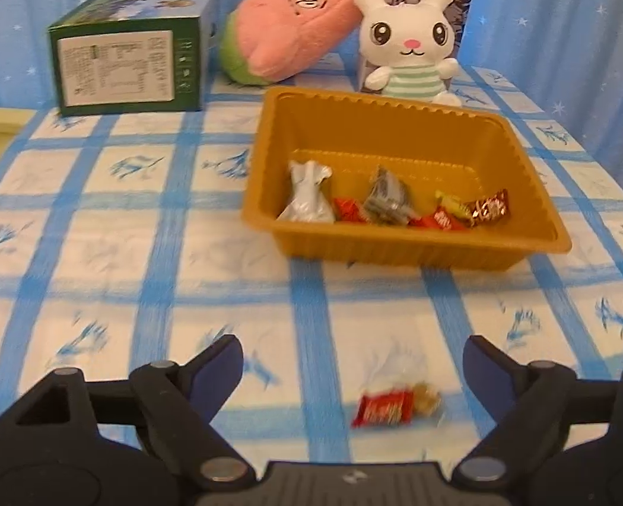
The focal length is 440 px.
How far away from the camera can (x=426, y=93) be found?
0.528 m

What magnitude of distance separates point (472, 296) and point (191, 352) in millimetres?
238

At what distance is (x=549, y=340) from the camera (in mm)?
338

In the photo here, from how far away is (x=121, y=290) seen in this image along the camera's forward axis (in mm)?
341

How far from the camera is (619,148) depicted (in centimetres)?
85.9

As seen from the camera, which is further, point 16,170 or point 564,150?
point 564,150

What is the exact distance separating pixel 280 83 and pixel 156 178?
0.282 m

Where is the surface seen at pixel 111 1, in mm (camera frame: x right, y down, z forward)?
(-297, -354, 516)

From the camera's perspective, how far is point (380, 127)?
1.555ft

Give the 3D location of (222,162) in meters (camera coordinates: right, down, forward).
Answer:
(-0.098, -0.098, 0.468)

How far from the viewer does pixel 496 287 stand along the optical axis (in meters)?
0.379

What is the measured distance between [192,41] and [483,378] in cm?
50.3

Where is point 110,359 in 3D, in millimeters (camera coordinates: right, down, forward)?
(-149, 79, 297)

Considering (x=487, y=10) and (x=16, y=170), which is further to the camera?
(x=487, y=10)

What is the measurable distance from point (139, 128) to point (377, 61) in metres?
0.314

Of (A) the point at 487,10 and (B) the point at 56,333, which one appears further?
(A) the point at 487,10

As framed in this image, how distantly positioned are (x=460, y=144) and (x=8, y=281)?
494 millimetres

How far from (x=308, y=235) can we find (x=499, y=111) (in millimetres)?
478

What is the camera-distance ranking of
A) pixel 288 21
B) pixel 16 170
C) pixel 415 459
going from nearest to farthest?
pixel 415 459
pixel 16 170
pixel 288 21

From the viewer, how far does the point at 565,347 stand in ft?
1.092

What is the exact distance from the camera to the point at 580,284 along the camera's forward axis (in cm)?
38.7

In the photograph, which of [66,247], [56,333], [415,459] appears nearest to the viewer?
[415,459]

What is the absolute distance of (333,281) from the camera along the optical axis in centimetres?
37.0
